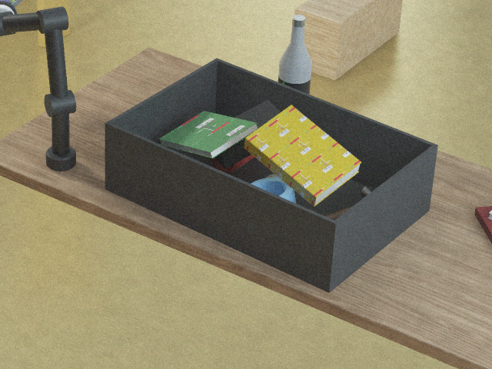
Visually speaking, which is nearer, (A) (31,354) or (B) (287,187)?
(B) (287,187)

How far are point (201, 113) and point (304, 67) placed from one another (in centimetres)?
26.6

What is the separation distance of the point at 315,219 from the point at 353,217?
0.082 m

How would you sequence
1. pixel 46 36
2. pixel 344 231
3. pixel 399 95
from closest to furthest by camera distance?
pixel 344 231 < pixel 46 36 < pixel 399 95

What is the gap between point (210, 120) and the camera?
11.616ft

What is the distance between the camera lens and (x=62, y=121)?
351.3 cm

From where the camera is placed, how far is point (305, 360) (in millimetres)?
4400

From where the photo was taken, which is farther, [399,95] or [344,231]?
[399,95]

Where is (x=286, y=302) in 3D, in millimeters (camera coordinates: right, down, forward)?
(118, 345, 4625)

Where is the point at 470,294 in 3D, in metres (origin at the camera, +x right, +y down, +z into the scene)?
(0.460, 0.226, 3.249)

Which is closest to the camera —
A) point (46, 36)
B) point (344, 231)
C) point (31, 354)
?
point (344, 231)

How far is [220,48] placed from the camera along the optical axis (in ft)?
19.530

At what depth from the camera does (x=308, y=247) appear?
3211 millimetres

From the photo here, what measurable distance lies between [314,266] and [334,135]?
44.9 cm

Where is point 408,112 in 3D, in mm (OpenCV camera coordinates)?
(576, -255, 5609)

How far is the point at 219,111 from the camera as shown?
12.331 ft

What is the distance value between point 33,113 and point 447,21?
1.750m

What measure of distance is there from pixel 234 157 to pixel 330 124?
0.242m

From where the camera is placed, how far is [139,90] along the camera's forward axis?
153.65 inches

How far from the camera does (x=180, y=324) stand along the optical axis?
4.510 metres

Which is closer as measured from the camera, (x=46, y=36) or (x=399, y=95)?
(x=46, y=36)

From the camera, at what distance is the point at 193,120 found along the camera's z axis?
3571 mm

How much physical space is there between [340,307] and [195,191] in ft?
1.330
